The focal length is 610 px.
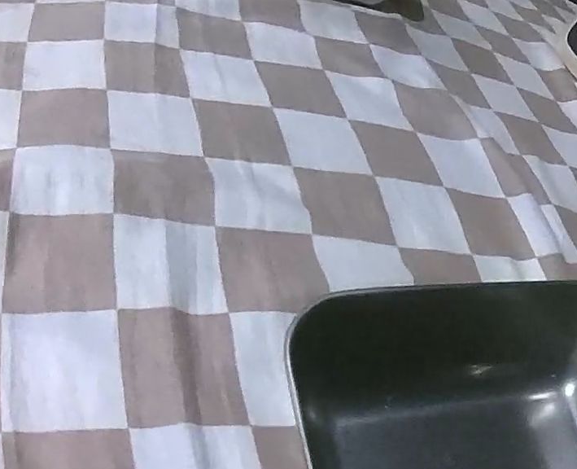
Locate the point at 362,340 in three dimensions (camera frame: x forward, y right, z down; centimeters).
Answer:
(19.2, 2.4, 3.4)

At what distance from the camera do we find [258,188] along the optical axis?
247 mm

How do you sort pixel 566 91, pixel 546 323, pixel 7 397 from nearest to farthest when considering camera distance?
1. pixel 7 397
2. pixel 546 323
3. pixel 566 91

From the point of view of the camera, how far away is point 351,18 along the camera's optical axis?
37.4 cm

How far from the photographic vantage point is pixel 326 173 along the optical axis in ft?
0.877

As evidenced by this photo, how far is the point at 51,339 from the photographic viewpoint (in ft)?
0.583

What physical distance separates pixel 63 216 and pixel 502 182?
21.7cm

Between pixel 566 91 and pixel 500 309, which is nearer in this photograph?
pixel 500 309

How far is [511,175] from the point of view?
12.45 inches

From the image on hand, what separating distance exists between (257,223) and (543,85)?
28.5 cm

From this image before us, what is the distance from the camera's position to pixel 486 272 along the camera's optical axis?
0.260 metres

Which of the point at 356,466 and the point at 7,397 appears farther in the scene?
the point at 356,466

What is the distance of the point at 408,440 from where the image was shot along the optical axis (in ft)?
0.630

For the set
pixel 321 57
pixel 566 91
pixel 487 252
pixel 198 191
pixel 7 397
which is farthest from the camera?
pixel 566 91

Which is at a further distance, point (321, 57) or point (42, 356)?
point (321, 57)

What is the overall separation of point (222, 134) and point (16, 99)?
3.65 inches

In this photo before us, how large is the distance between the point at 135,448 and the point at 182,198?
0.329 ft

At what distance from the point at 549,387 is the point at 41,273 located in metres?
0.189

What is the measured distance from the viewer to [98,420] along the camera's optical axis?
6.50 inches

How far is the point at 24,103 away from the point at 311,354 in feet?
0.543

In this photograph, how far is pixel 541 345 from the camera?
8.17 inches

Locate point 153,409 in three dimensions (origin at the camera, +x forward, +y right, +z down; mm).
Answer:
(173, -41, 50)

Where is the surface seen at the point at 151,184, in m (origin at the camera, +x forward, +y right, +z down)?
(0.231, -0.052, -0.021)
